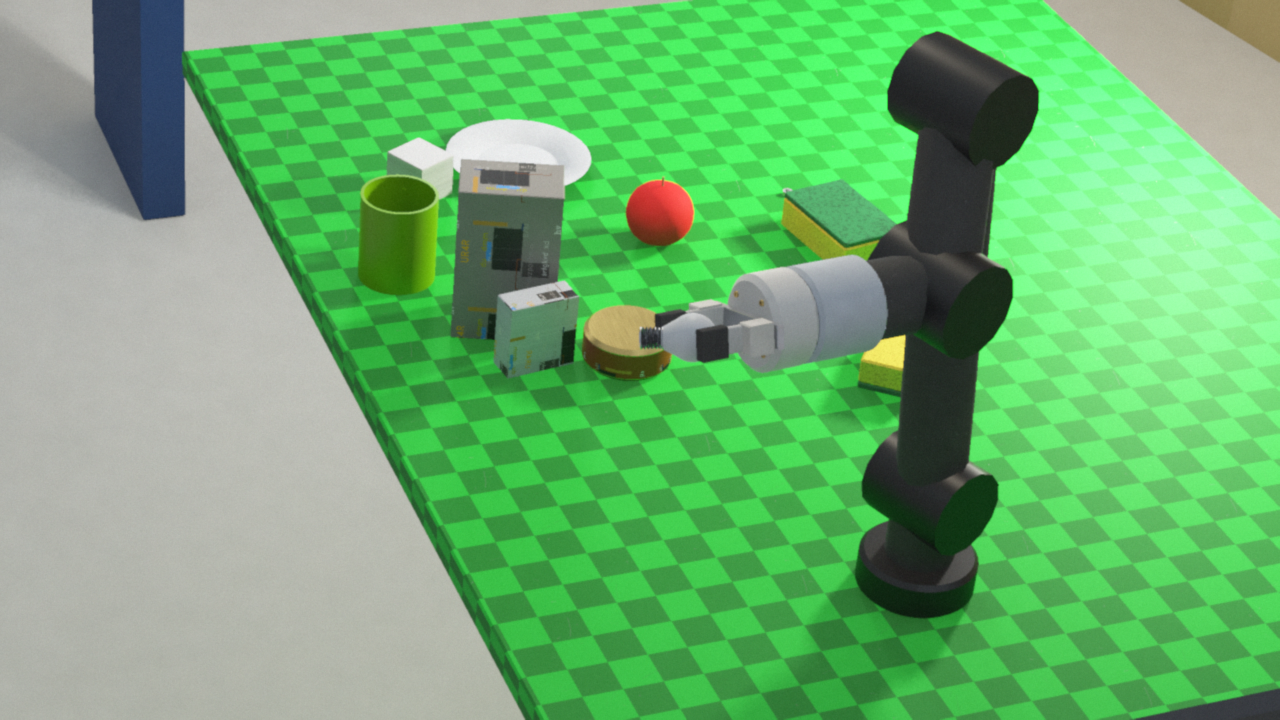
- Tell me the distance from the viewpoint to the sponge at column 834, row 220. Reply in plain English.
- About 2.8 m.
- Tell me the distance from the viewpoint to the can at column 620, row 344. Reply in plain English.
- About 2.6 m.
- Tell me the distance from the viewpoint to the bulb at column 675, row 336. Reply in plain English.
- About 2.0 m.
